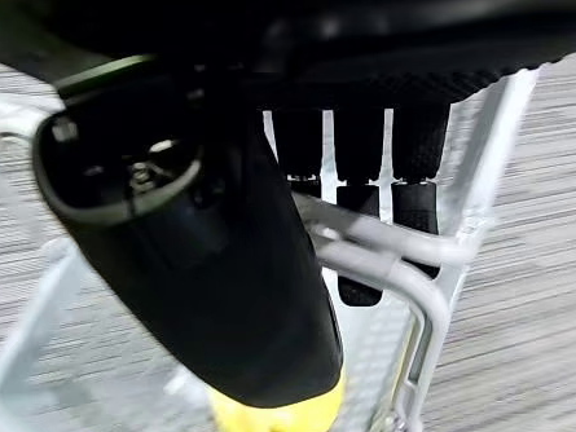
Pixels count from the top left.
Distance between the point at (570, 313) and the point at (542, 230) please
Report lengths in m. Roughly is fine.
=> 0.19m
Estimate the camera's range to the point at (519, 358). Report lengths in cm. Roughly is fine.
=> 63cm
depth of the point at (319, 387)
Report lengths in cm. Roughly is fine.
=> 10cm
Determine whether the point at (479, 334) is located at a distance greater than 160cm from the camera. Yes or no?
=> no
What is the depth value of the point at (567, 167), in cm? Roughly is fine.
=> 89cm
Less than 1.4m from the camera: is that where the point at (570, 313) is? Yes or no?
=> yes
